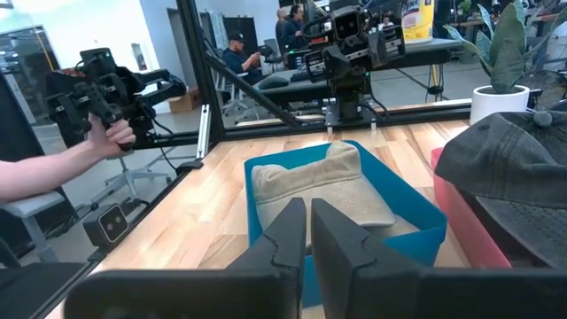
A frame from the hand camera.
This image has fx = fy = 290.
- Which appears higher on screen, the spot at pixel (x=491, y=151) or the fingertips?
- the spot at pixel (x=491, y=151)
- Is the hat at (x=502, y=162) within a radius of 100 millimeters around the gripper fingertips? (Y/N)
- N
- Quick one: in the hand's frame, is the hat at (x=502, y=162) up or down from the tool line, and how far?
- down: 43 millimeters
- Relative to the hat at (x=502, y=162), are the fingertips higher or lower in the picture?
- lower
